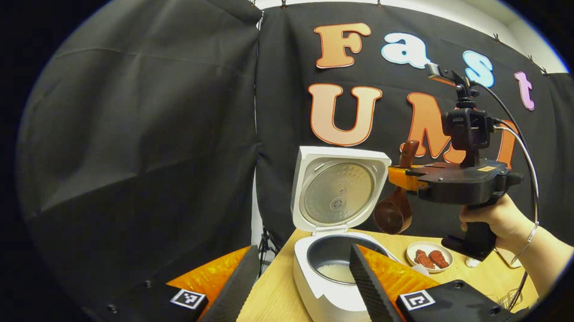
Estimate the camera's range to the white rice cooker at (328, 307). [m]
About 0.232m from the camera.
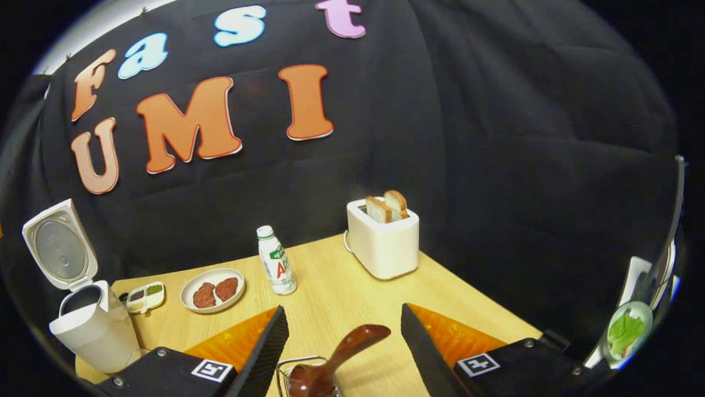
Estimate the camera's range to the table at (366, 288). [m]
About 0.501m from the camera.
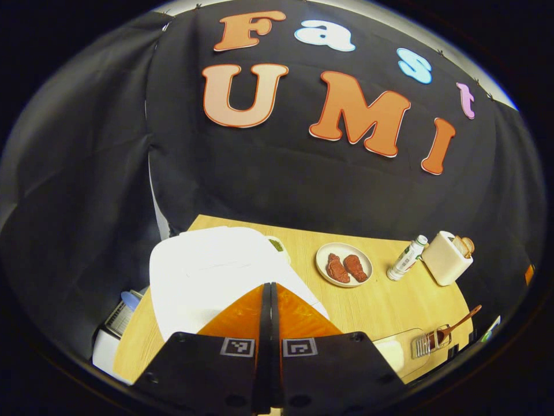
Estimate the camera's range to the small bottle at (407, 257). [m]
About 0.447m from the camera.
